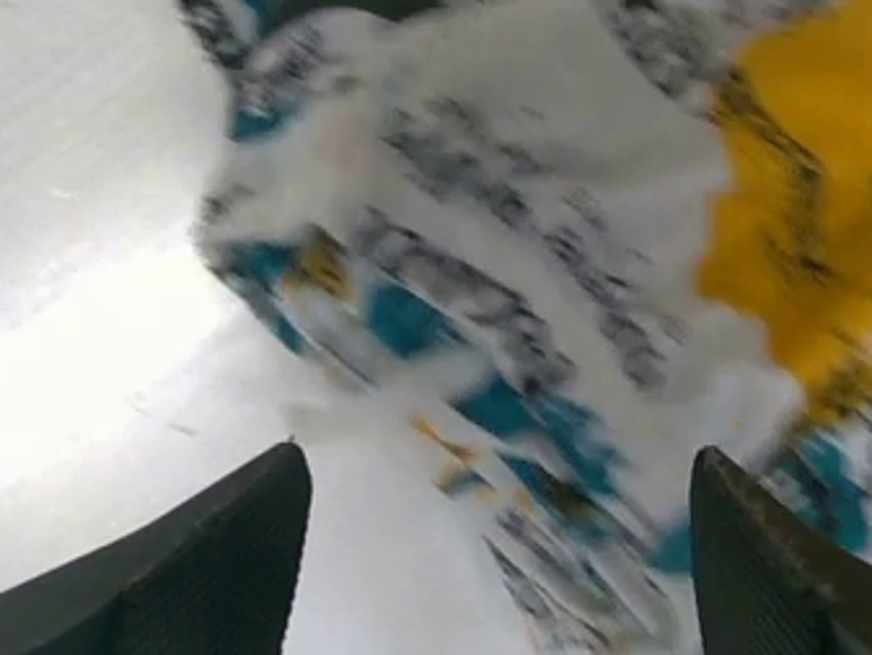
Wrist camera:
With respect to the gripper tips, the lateral displacement of the fabric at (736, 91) is 4.8 centimeters to the right.
The fabric has a depth from the camera of 21.7 centimeters.
